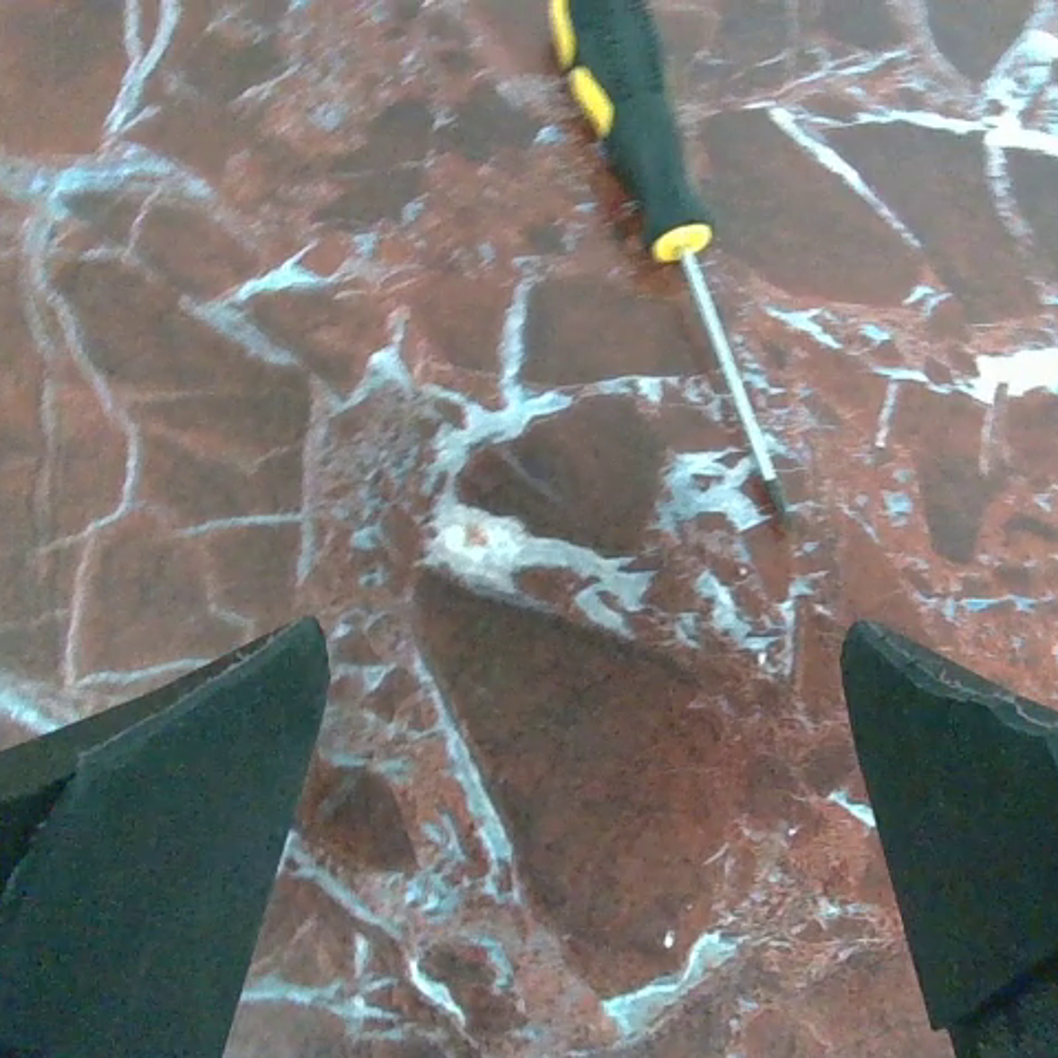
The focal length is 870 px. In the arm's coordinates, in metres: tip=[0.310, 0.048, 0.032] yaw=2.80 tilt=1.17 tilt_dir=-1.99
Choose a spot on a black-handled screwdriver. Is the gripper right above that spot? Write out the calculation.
Black-handled screwdriver: pixel (607, 38)
Going straight down, the gripper lands at: (525, 669)
Gap right in the image ≈ 0.016 m
Gap up in the image ≈ 0.158 m
Image right, in the arm's axes = (cos(yaw), sin(yaw)) = (cos(2.80), sin(2.80)) = (-0.942, 0.335)
Image up, in the arm's axes = (-sin(yaw), cos(yaw)) = (-0.335, -0.942)
Move = gap right * image right + gap up * image up = 0.016 * (-0.942, 0.335) + 0.158 * (-0.335, -0.942) = (-0.068, -0.143) m
New position = tip + move = (0.310, 0.048) + (-0.068, -0.143) = (0.242, -0.095) m
Distance to move = sqrt((-0.068)^2 + (-0.143)^2) = 0.158 m
Lined up (within 0.02 m)? 0.158 >= 0.02, so no
